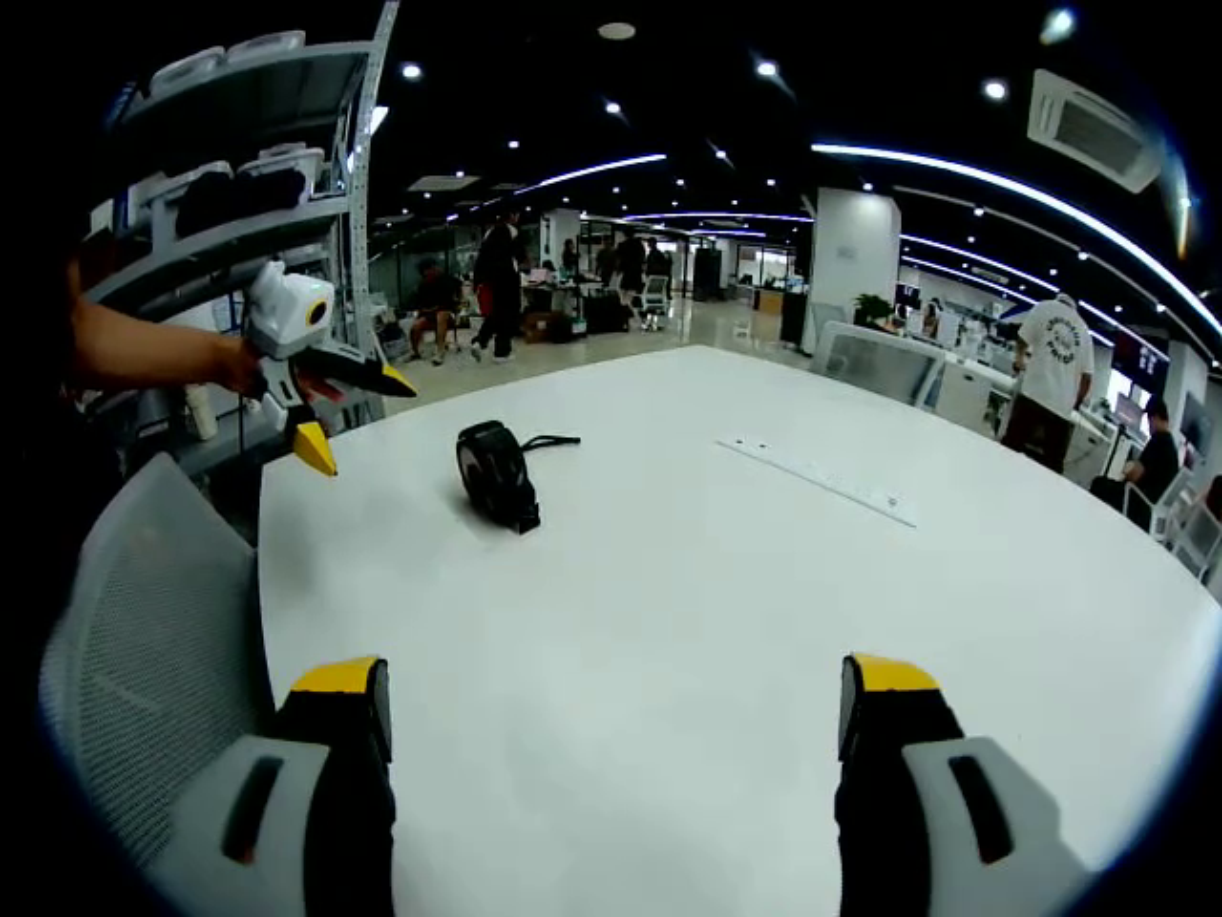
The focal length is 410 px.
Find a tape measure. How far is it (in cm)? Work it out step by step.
Location: (499, 472)
Endpoints: (500, 524), (517, 442)
Apparent size = √((517 − 500)² + (524 − 442)²) = 84 px
Real size ≈ 8.0 cm
Depth = focal length × real size ÷ apparent size = 410 × 8.0 ÷ 84 = 39.0 cm
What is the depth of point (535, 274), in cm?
488.9
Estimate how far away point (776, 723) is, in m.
0.202
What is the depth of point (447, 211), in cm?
515.2
